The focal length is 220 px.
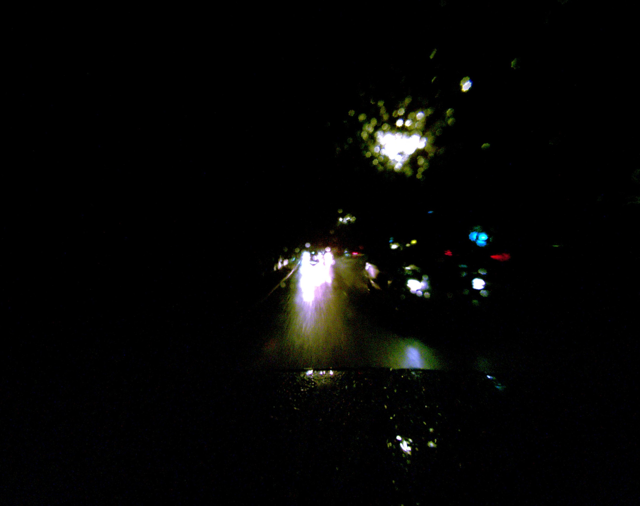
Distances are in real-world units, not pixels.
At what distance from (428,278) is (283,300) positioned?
4.69 metres

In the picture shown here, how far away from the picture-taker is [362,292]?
8.77 m

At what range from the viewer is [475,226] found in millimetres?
23201

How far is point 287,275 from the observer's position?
15.0m

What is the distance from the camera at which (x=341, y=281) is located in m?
12.4

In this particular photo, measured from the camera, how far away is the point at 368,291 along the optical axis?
356 inches

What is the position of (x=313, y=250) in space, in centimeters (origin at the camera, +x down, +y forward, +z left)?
(-68, 3247, 109)

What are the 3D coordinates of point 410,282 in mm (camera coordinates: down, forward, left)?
(661, 5634, -2223)

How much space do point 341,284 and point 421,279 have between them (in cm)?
585

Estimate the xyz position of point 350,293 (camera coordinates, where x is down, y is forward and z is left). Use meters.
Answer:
(1.49, 8.71, -1.13)

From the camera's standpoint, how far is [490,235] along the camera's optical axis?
22.6m

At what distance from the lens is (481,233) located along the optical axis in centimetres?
2297

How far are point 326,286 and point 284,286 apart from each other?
2.16 metres

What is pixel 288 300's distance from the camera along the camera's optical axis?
7.87 m

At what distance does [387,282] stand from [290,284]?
665cm

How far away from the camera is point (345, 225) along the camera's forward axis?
2121 inches

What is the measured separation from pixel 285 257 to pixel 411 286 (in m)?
18.0
